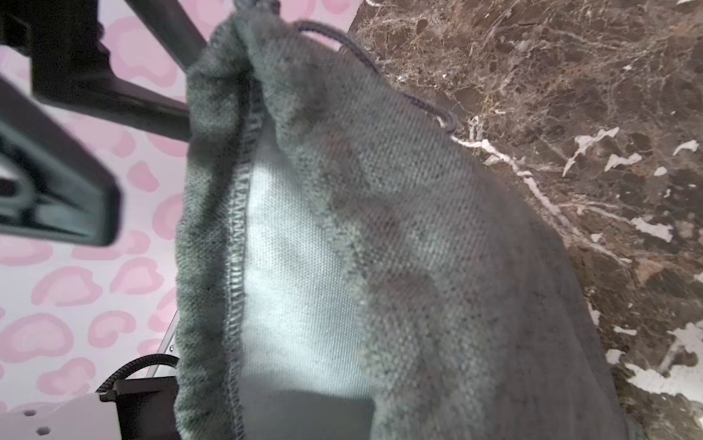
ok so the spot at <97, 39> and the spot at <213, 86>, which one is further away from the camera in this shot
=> Between the spot at <213, 86> and the spot at <97, 39>, the one that lies farther from the camera is the spot at <97, 39>.
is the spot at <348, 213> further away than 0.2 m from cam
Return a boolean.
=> false
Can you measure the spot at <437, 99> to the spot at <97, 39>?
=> As the crow flies, the spot at <437, 99> to the spot at <97, 39> is 0.277 m.
